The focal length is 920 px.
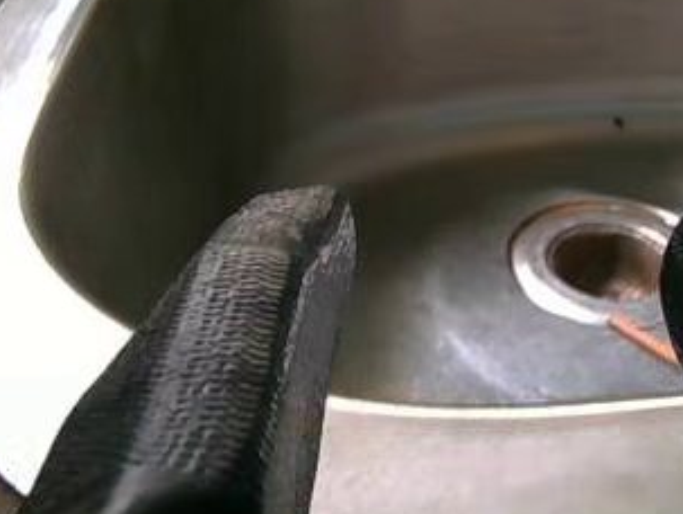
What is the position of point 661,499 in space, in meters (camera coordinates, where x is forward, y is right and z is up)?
(0.107, 0.037, -0.028)

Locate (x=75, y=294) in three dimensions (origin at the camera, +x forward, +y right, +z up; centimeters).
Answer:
(15.2, -4.1, -0.5)

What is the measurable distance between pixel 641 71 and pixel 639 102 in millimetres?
20

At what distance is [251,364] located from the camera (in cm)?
7.1

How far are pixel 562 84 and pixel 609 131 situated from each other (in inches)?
1.64

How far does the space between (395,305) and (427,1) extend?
186 millimetres

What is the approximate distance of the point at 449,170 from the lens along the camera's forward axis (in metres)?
0.53

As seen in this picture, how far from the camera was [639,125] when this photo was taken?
553mm

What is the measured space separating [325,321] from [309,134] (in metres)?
0.41

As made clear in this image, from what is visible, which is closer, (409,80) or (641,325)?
(641,325)

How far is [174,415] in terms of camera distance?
66 mm

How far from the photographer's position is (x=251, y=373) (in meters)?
0.07

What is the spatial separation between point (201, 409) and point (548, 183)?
19.03 inches

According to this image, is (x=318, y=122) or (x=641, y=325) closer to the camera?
(x=641, y=325)

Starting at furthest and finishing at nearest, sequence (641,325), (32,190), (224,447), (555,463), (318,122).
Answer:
(318,122) → (641,325) → (32,190) → (555,463) → (224,447)

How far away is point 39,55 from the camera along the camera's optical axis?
23.3cm

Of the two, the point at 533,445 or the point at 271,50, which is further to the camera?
the point at 271,50

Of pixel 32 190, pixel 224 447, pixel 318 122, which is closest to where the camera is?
pixel 224 447

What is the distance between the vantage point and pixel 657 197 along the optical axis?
0.52m

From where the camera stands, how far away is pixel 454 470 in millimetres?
114

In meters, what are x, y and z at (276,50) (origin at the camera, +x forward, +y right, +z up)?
(0.473, -0.034, 0.107)

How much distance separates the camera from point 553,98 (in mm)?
556

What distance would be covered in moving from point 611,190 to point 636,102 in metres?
0.07
